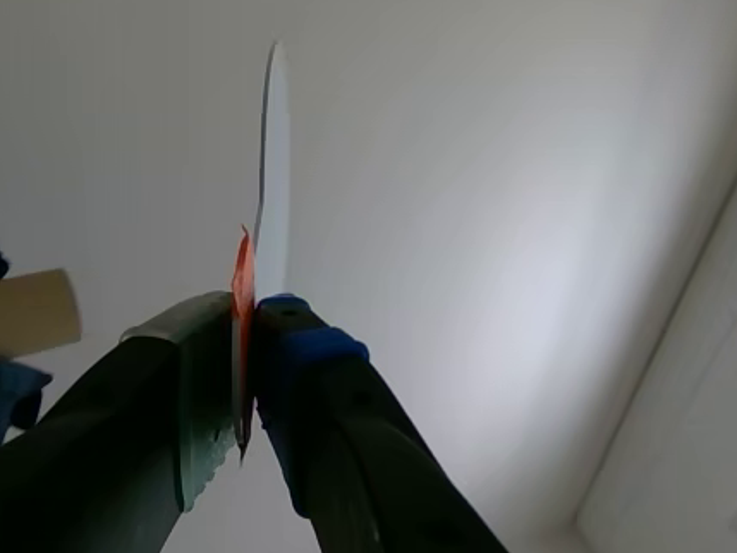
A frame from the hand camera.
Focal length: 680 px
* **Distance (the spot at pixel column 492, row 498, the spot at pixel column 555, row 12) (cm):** 162
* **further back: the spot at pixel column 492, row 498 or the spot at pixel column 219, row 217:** spot at pixel column 492, row 498
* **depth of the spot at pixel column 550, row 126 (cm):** 137
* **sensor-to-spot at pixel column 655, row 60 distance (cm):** 138
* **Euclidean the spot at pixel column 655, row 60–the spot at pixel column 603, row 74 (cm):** 12
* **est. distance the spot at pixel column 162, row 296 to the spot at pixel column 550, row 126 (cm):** 82
